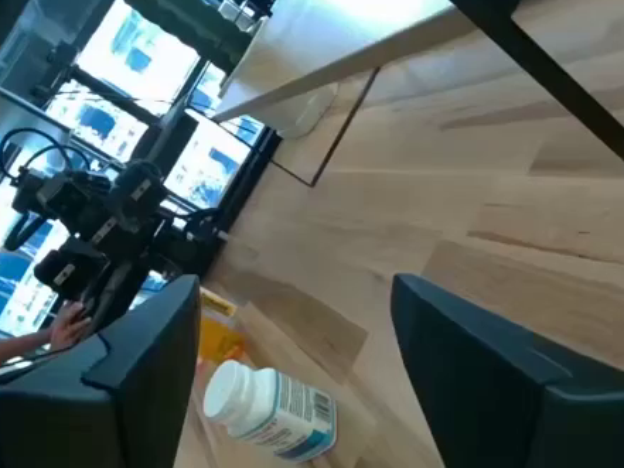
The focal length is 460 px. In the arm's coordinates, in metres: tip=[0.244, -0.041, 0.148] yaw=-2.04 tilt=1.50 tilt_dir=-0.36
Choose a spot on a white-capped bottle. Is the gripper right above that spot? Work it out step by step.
White-capped bottle: pixel (276, 413)
Going straight down, the gripper lands: right of the picture
Offset right in the picture ~ -0.151 m
Offset up in the picture ~ 0.112 m
Picture right, in the arm's axes = (cos(yaw), sin(yaw)) = (cos(-2.04), sin(-2.04)) = (-0.452, -0.892)
Picture up, in the arm's axes = (-sin(yaw), cos(yaw)) = (0.892, -0.452)
Move = offset right * picture right + offset up * picture up = -0.151 * (-0.452, -0.892) + 0.112 * (0.892, -0.452) = (0.168, 0.084) m
Goal = tip + move = (0.244, -0.041) + (0.168, 0.084) = (0.412, 0.043) m
Length of the move = sqrt(0.168**2 + 0.084**2) = 0.188 m
Lined up (within 0.02 m)? 0.188 >= 0.02, so no
